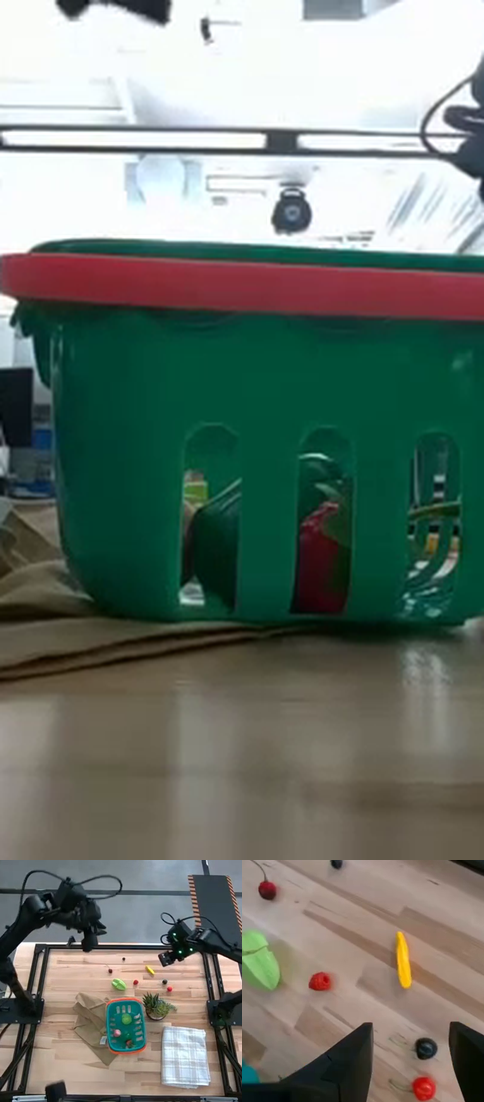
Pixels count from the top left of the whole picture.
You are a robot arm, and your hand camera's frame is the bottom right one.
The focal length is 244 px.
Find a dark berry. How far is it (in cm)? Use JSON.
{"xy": [425, 1049], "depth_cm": 26.1}
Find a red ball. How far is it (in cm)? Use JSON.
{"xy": [423, 1088], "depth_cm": 26.6}
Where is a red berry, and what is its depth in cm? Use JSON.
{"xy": [319, 982], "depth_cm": 29.1}
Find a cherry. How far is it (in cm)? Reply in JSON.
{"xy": [267, 888], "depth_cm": 31.4}
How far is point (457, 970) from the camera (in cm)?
27.4
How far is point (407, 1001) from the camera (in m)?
0.285
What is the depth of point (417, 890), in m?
0.286
